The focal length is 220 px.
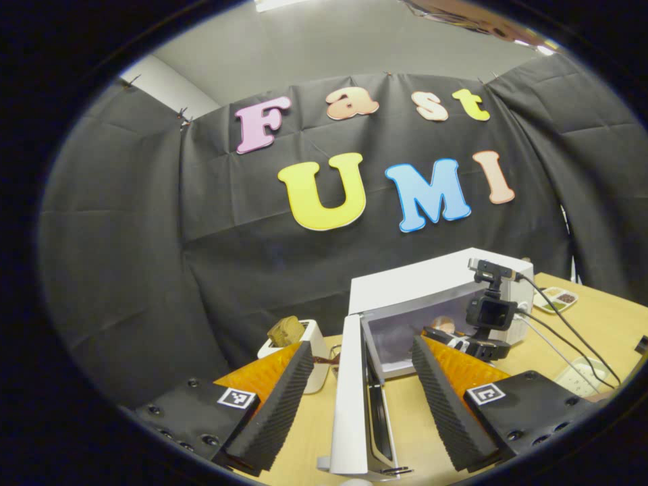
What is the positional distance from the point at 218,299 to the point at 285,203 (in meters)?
0.516

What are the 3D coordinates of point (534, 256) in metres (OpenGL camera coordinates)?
(1.018, -0.073, -0.678)

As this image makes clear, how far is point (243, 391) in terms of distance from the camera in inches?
2.88

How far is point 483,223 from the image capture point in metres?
0.745

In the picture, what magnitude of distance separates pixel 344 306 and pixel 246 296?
388 mm

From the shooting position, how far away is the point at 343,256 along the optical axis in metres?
0.792

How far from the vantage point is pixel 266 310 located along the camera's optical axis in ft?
2.589

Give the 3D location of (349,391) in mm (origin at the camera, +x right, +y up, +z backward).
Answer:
(19, -183, -181)

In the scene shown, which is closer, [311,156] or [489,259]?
[489,259]

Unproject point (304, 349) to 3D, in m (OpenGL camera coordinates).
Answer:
(-0.016, -0.082, -0.131)

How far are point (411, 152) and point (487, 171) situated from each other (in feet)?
1.304

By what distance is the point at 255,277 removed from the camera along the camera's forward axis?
2.605 ft

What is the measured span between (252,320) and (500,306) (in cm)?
82.5

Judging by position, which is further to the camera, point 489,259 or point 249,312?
point 249,312

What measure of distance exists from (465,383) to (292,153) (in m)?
0.964

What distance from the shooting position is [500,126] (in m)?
0.748

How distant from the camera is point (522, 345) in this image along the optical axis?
313 millimetres

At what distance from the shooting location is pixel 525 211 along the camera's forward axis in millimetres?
700

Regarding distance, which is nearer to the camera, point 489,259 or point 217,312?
point 489,259

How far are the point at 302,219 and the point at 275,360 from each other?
28.41 inches

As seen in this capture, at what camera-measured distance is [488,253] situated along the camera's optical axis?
48.2 centimetres
